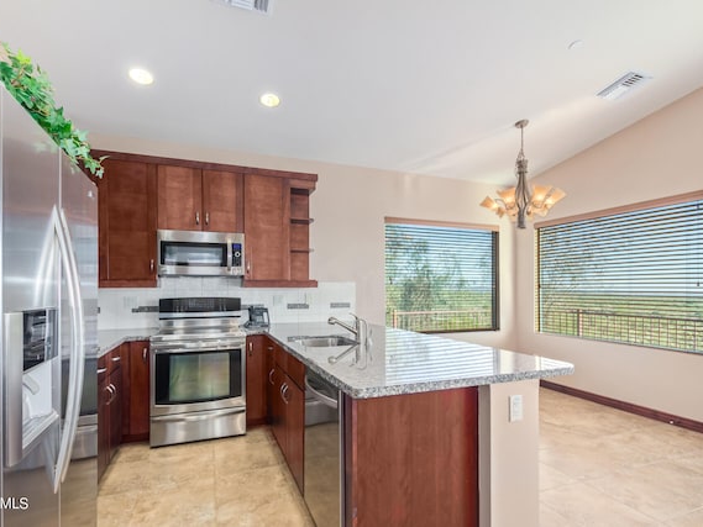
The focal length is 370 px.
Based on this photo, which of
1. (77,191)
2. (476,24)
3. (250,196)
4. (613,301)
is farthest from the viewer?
(613,301)

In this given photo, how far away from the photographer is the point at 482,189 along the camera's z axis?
5.13 m

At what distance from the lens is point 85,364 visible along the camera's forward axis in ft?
4.39

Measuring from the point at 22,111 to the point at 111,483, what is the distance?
2.46 metres

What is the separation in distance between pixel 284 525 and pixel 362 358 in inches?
41.0

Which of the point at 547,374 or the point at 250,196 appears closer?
the point at 547,374

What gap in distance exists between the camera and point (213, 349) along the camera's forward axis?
117 inches

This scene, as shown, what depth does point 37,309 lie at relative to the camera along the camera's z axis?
943 mm

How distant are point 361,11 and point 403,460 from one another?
247 centimetres

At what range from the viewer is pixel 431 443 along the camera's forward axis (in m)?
1.62

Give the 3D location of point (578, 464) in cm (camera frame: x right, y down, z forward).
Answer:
(168, 150, 281)

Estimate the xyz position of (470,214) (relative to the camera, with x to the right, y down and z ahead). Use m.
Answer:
(1.59, -0.67, 5.04)

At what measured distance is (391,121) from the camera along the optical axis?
3.49m

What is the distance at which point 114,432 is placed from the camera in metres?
2.66

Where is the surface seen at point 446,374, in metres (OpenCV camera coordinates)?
(0.40, 0.47, 1.59)

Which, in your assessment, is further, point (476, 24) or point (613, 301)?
point (613, 301)

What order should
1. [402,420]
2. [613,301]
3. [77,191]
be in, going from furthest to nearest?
[613,301], [402,420], [77,191]

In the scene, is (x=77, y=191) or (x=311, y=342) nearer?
(x=77, y=191)

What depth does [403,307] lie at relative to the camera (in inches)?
182

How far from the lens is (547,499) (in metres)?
2.35

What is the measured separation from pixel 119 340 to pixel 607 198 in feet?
16.6

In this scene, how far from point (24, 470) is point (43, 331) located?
1.13 feet

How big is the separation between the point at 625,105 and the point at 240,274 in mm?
4054
